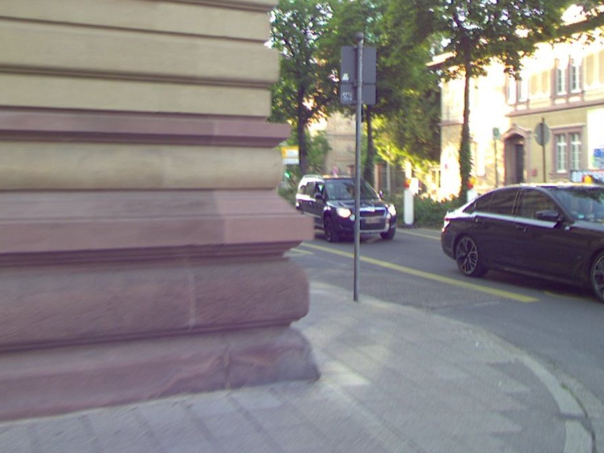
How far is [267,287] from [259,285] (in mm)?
352

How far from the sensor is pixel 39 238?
4.12 metres

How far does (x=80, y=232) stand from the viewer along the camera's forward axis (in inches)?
165

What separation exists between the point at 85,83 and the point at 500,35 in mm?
21094

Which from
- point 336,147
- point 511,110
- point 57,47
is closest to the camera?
point 57,47

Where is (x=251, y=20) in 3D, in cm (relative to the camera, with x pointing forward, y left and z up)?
(492, 37, 144)

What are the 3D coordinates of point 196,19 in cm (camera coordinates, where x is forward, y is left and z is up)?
(471, 74, 139)

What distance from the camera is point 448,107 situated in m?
51.2

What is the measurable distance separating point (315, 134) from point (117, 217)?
68156mm

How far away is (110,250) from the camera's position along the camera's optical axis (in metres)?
4.41

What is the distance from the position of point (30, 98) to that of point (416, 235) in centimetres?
1477

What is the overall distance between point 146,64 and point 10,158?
106 centimetres

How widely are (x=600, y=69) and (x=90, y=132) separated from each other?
128 ft

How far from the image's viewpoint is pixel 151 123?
4.51 metres

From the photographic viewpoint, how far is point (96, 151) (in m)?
4.37

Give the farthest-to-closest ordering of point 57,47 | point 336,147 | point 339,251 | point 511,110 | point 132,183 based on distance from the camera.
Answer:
point 336,147
point 511,110
point 339,251
point 132,183
point 57,47

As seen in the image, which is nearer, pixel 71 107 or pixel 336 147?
pixel 71 107

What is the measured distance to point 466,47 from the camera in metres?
21.1

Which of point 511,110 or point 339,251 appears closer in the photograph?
point 339,251

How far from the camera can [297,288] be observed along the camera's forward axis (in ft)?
28.8

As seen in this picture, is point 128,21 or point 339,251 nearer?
point 128,21

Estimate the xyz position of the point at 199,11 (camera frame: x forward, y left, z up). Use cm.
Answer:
(473, 72, 145)

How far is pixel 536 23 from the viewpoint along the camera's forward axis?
21701 millimetres
